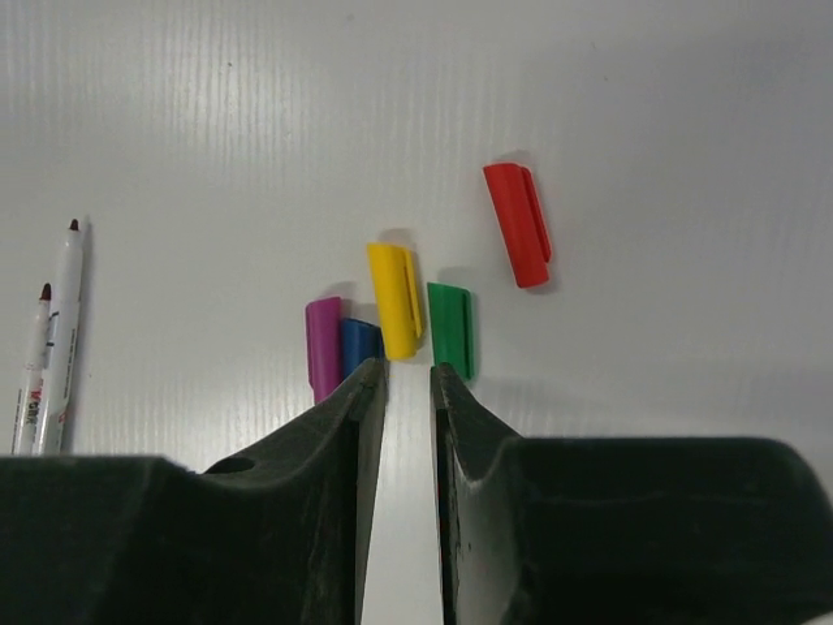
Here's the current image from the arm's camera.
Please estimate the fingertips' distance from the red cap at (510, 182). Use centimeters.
6.6 cm
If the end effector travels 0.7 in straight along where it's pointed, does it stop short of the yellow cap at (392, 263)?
yes
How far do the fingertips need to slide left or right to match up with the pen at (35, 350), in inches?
left by 6.2 in
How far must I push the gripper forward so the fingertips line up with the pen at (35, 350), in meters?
0.036 m
